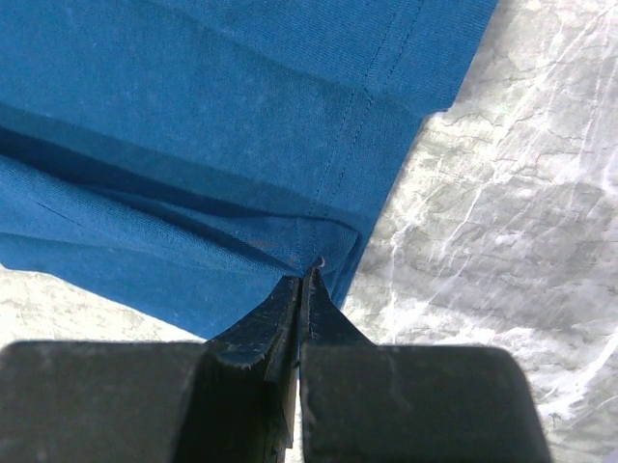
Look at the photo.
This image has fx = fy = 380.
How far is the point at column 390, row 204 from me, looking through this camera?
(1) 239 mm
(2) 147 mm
(2)
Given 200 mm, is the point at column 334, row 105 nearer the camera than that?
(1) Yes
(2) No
(1)
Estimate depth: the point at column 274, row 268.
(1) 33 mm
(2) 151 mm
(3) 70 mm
(2)
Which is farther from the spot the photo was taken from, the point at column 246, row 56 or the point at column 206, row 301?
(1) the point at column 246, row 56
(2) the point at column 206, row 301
(2)
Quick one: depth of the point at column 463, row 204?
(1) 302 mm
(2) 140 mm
(2)
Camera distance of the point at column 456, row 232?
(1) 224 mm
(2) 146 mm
(2)
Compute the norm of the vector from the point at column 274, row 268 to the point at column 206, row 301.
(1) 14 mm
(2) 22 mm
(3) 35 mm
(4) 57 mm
(4)
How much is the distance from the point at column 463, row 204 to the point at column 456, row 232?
12 mm
